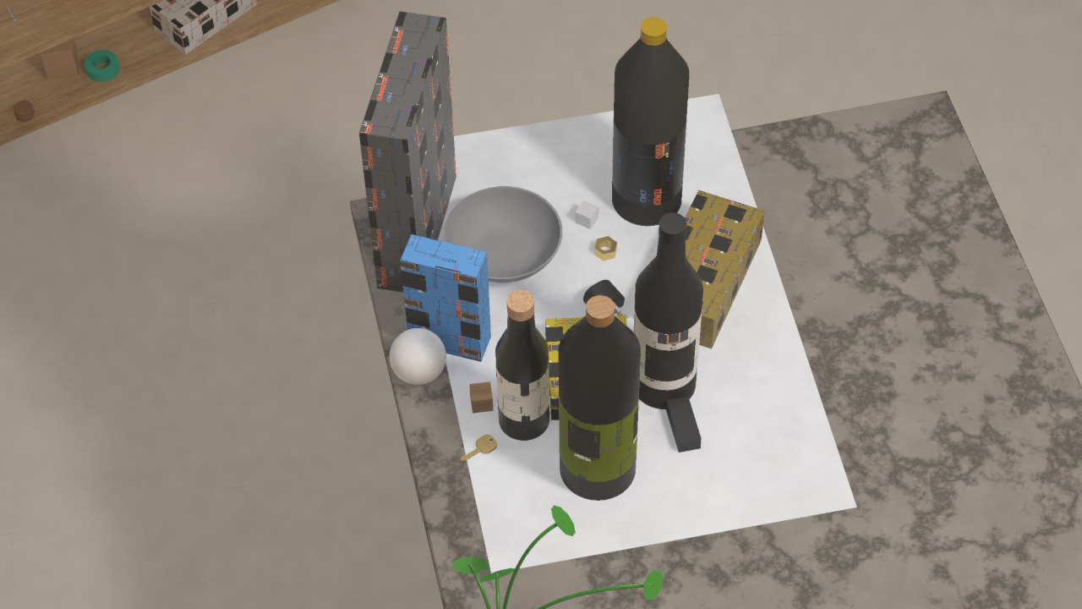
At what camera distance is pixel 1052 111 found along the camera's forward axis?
152.35 inches

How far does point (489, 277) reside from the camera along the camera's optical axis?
8.837 feet

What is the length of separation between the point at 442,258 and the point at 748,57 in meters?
1.53

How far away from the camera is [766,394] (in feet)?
8.66

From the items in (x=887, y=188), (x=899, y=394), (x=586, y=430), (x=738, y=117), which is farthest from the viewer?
(x=738, y=117)

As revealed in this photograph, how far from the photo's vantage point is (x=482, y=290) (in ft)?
8.48

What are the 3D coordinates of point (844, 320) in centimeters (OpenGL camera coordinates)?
(36.6, -2.0, -270.2)

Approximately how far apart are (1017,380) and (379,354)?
1.24 meters

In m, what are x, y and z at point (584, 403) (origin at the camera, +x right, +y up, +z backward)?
(0.047, -0.106, -2.403)

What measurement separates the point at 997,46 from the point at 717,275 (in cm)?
148.5

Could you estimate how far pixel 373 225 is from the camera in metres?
2.64

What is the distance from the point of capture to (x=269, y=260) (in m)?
3.69

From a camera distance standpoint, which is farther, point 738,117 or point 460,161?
point 738,117

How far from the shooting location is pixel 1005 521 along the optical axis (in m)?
2.53

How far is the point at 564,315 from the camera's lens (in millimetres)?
2711

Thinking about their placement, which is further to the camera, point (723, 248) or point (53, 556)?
point (53, 556)

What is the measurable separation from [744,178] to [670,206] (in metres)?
0.12
